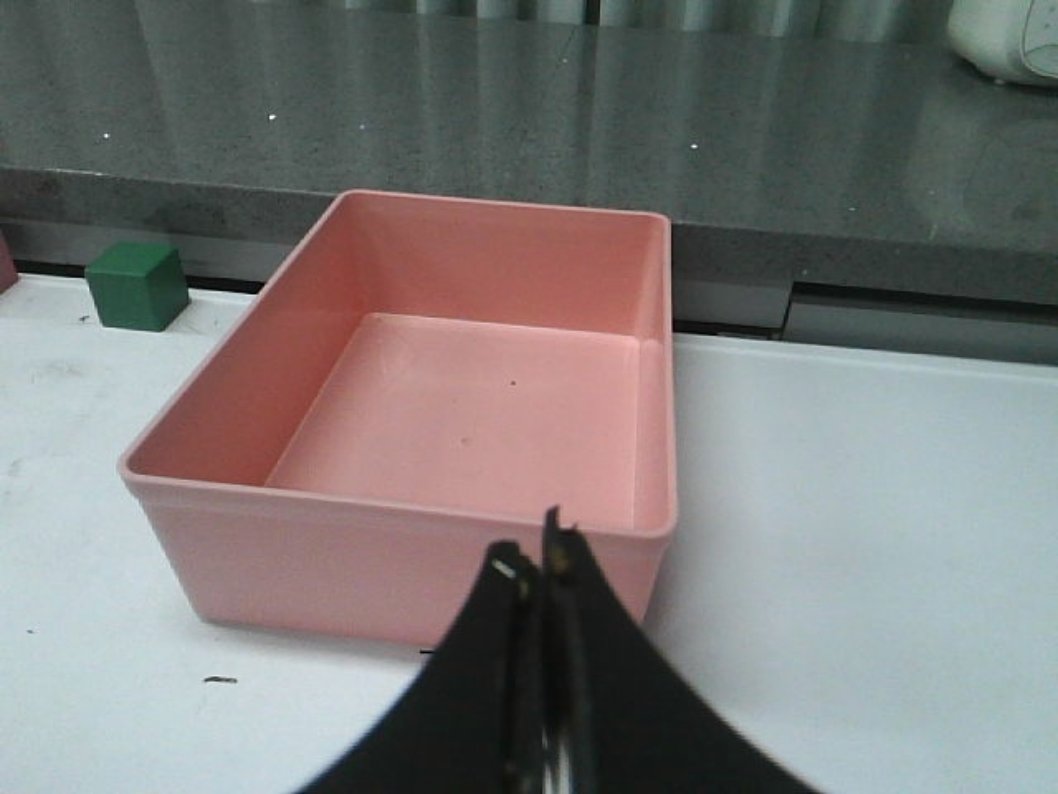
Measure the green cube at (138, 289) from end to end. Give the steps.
True size ≈ 6.5 cm
Edge pixels: (138, 243), (138, 328)
Apparent size = 328 − 243 = 85 px
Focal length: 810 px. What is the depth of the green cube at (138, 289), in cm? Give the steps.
Depth = focal length × true size / apparent size = 810 × 6.5 / 85 = 61.9 cm
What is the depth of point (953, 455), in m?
0.529
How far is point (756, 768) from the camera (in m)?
0.064
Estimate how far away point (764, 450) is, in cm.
52.7
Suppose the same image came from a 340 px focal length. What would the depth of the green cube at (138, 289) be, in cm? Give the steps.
Depth = focal length × true size / apparent size = 340 × 6.5 / 85 = 26.0 cm
